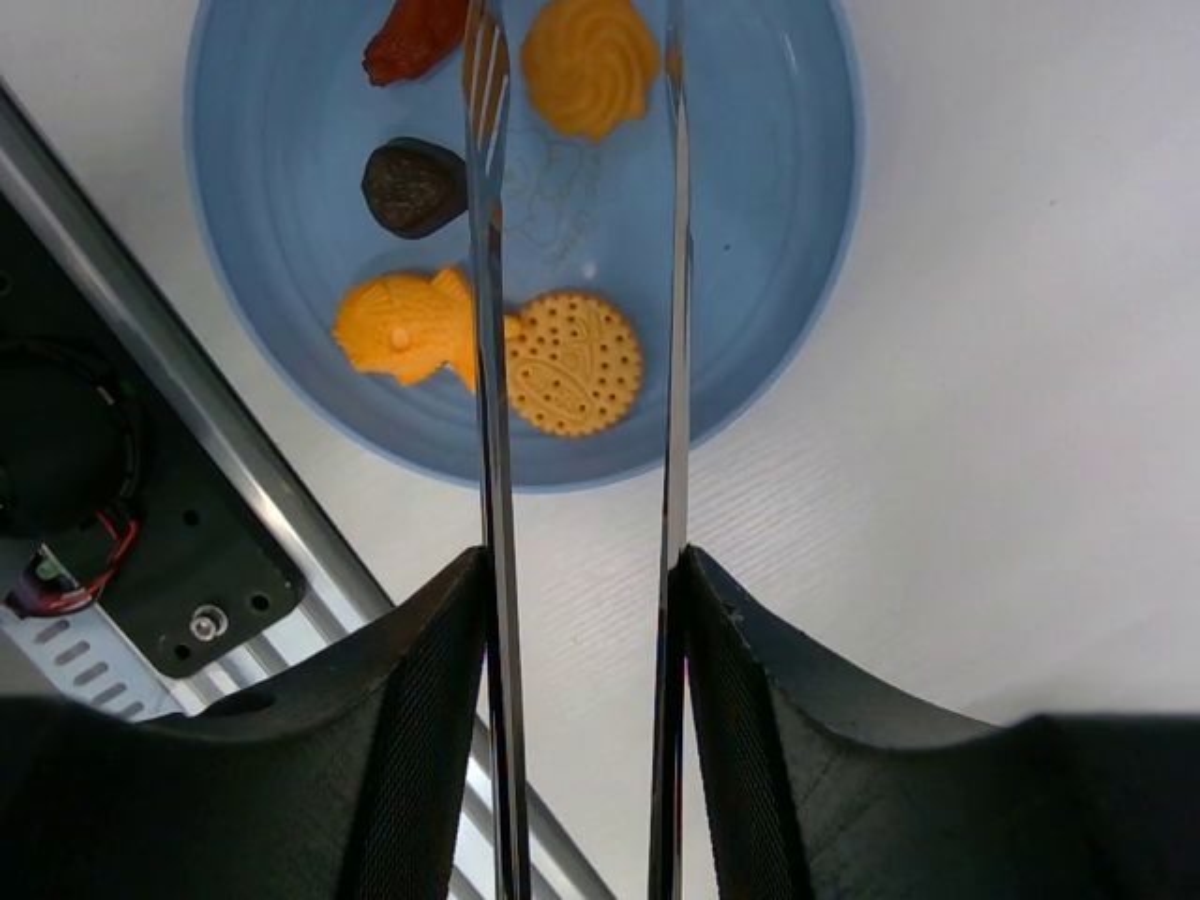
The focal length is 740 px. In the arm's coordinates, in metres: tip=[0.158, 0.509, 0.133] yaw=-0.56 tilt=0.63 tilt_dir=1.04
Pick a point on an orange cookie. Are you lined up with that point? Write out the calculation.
Orange cookie: at (572, 355)
Spot straight below the gripper: (592, 446)
Gap right in the picture ≈ -0.006 m
Gap up in the picture ≈ 0.030 m
Picture right, in the arm's axes = (cos(yaw), sin(yaw)) = (cos(-0.56), sin(-0.56)) = (0.847, -0.531)
Picture up, in the arm's axes = (-sin(yaw), cos(yaw)) = (0.531, 0.847)
Move = gap right × picture right + gap up × picture up = -0.006 × (0.847, -0.531) + 0.030 × (0.531, 0.847) = (0.011, 0.029) m
New position = tip + move = (0.158, 0.509) + (0.011, 0.029) = (0.169, 0.538) m
Length of the move = √(0.011² + 0.029²) = 0.031 m
Lined up (within 0.02 m)? 0.031 ≥ 0.02, so no
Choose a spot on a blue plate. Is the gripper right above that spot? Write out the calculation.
Blue plate: at (289, 120)
Spot straight below the gripper: (592, 446)
Gap right in the picture ≈ -0.094 m
Gap up in the picture ≈ 0.101 m
Picture right, in the arm's axes = (cos(yaw), sin(yaw)) = (cos(-0.56), sin(-0.56)) = (0.847, -0.531)
Picture up, in the arm's axes = (-sin(yaw), cos(yaw)) = (0.531, 0.847)
Move = gap right × picture right + gap up × picture up = -0.094 × (0.847, -0.531) + 0.101 × (0.531, 0.847) = (-0.026, 0.135) m
New position = tip + move = (0.158, 0.509) + (-0.026, 0.135) = (0.132, 0.644) m
Length of the move = √((-0.026)² + 0.135²) = 0.137 m
Lined up (within 0.02 m)? 0.137 ≥ 0.02, so no
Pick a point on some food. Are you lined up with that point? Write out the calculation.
Food: at (589, 55)
Spot straight below the gripper: (592, 446)
Gap right in the picture ≈ -0.002 m
Gap up in the picture ≈ 0.119 m
Picture right, in the arm's axes = (cos(yaw), sin(yaw)) = (cos(-0.56), sin(-0.56)) = (0.847, -0.531)
Picture up, in the arm's axes = (-sin(yaw), cos(yaw)) = (0.531, 0.847)
Move = gap right × picture right + gap up × picture up = -0.002 × (0.847, -0.531) + 0.119 × (0.531, 0.847) = (0.061, 0.102) m
New position = tip + move = (0.158, 0.509) + (0.061, 0.102) = (0.219, 0.611) m
Length of the move = √(0.061² + 0.102²) = 0.119 m
Lined up (within 0.02 m)? 0.119 ≥ 0.02, so no
